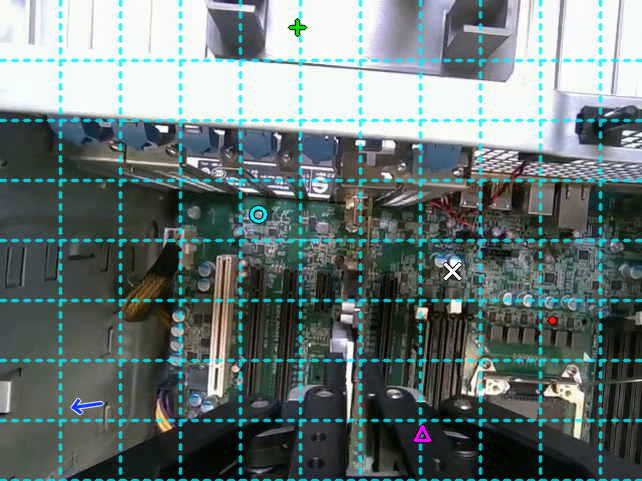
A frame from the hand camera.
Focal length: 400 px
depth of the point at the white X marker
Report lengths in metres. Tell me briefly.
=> 0.251 meters.
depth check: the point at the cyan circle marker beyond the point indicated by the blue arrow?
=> yes
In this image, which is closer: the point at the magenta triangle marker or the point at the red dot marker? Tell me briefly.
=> The point at the magenta triangle marker, I think.
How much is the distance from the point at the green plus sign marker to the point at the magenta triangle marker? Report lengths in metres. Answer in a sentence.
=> I'd say 0.261 meters.
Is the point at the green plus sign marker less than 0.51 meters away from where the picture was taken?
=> yes
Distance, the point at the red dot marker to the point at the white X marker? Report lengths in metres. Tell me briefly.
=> 0.071 meters or so.
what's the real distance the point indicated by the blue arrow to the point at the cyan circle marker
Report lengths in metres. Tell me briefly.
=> 0.139 meters
